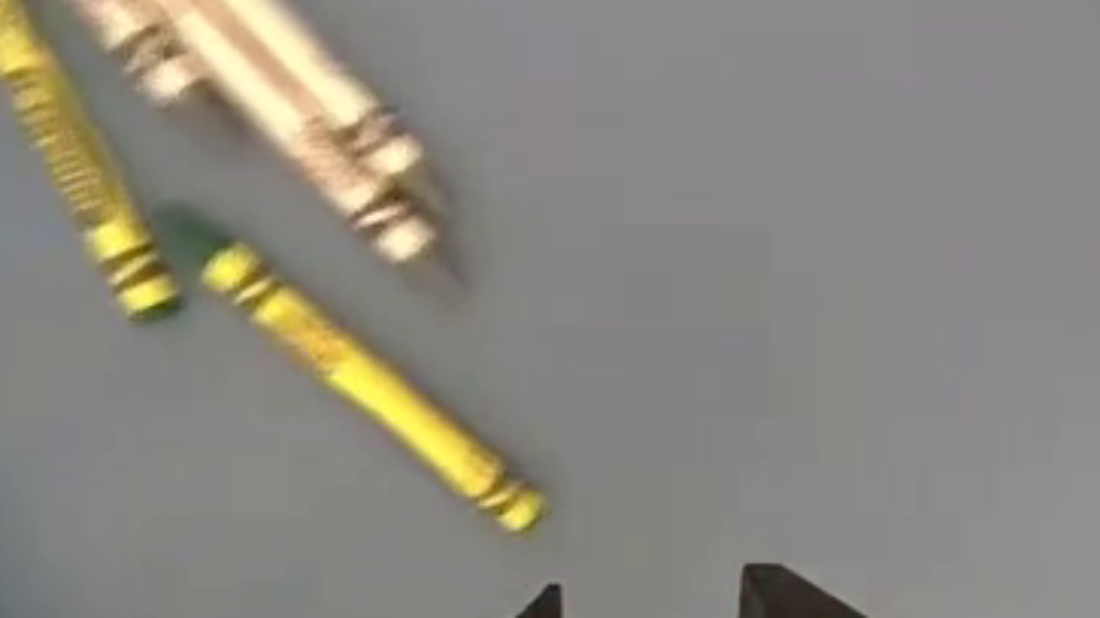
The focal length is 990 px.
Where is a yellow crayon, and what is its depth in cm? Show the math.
Location: (280, 310)
Opposite edges: (159, 209), (533, 523)
Apparent size = sqrt((533 - 159)^2 + (523 - 209)^2) = 488 px
Real size: about 9.4 cm
Depth = focal length * real size / apparent size = 990 * 9.4 / 488 = 19.1 cm
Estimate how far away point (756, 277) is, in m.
0.191
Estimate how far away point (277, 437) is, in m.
0.199
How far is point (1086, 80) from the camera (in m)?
0.181
